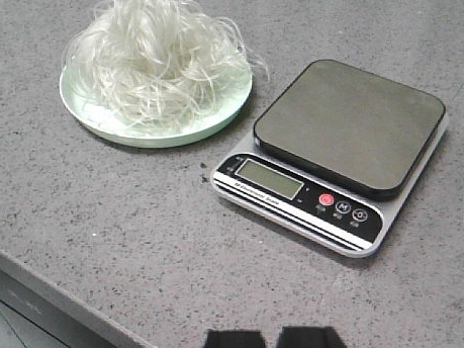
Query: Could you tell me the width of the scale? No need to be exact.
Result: Around 14 cm across.
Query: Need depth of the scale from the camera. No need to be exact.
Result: I'd estimate 40 cm.
